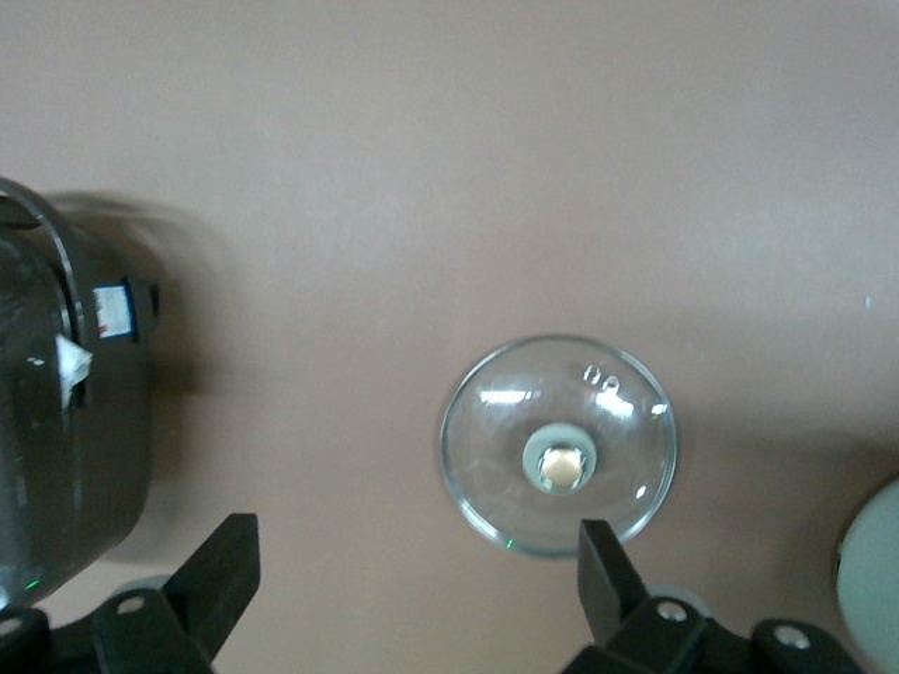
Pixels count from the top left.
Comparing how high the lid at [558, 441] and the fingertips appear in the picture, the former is higher.
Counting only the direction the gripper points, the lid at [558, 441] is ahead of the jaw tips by 35.1 cm.
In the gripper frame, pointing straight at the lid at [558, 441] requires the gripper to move down.
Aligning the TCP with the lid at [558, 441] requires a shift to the right.
